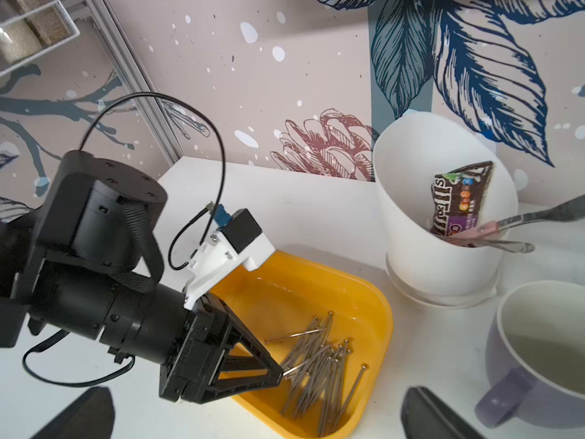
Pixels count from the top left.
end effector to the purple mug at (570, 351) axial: 12 centimetres
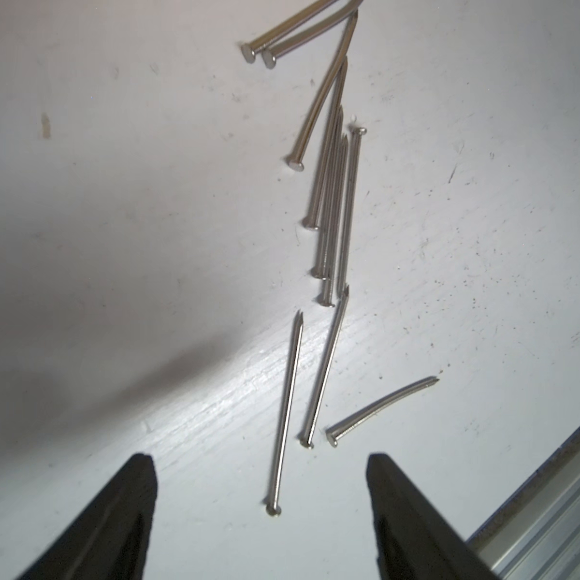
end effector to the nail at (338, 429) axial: 5 centimetres
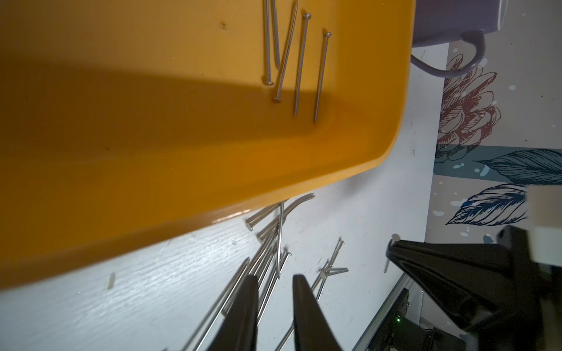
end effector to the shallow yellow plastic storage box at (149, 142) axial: 3 centimetres
